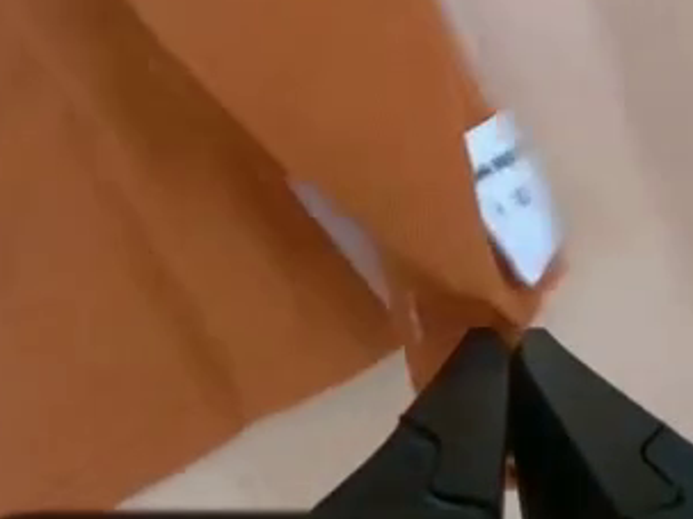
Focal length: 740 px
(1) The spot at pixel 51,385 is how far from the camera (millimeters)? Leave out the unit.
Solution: 219
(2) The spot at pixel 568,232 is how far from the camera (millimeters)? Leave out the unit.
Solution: 202
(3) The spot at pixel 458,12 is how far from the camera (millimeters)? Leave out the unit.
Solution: 194
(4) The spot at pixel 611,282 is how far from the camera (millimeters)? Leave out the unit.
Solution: 203
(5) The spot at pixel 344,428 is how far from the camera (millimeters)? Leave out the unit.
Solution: 216
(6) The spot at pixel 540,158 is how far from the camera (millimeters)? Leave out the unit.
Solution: 199
